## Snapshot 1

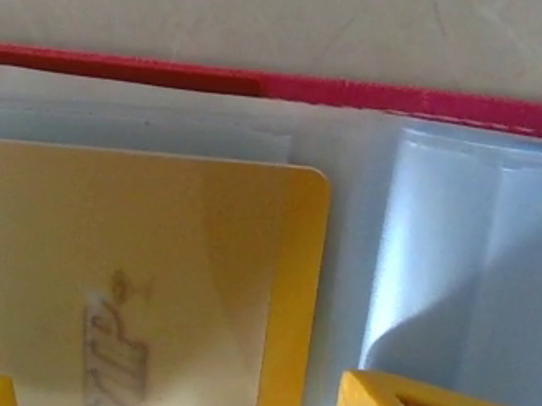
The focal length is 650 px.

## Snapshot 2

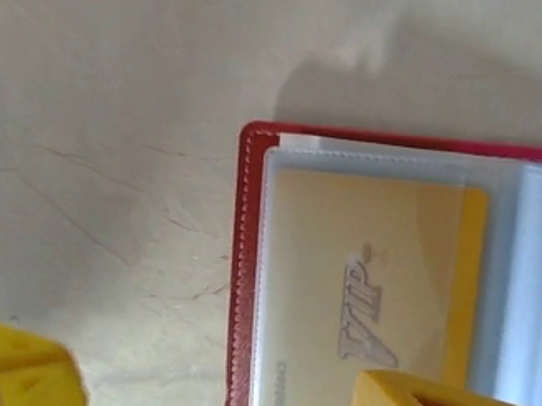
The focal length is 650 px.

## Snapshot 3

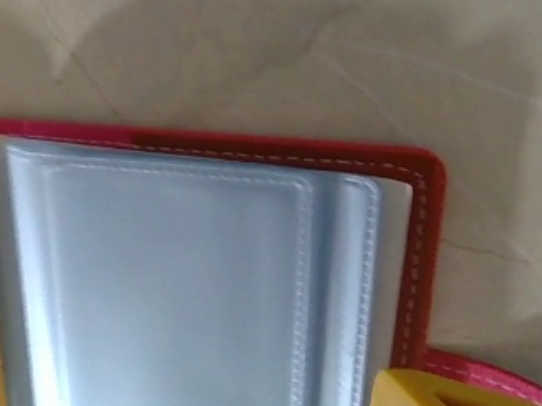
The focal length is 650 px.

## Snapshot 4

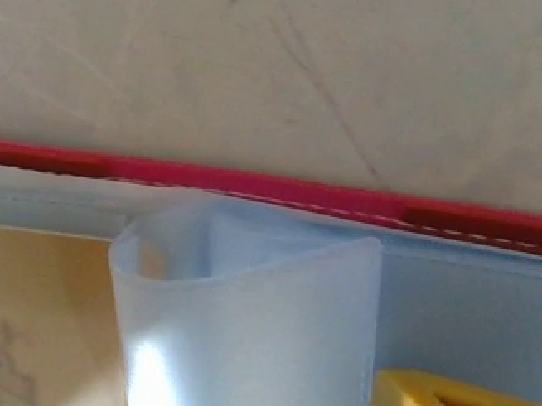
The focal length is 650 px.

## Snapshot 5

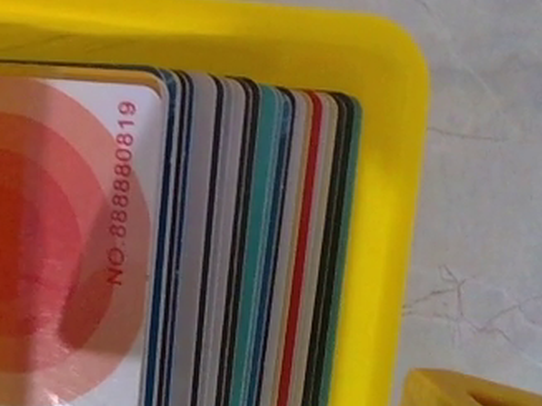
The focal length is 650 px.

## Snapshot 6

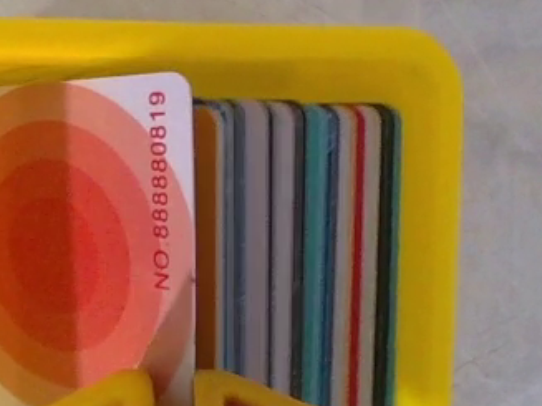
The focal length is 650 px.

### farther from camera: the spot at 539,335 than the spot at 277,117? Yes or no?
yes

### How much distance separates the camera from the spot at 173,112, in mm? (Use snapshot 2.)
210

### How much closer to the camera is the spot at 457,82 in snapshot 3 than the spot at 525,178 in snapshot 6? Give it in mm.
49

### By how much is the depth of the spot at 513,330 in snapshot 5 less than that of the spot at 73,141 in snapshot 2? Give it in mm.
58

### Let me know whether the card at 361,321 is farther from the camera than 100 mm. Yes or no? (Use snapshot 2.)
yes

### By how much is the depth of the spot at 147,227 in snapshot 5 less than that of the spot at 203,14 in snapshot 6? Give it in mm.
44

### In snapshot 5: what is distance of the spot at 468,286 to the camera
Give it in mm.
162

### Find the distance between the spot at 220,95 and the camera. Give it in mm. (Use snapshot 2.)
203

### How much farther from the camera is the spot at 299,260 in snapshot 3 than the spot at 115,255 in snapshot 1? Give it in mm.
30

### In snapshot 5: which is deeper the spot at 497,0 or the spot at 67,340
spot at 497,0

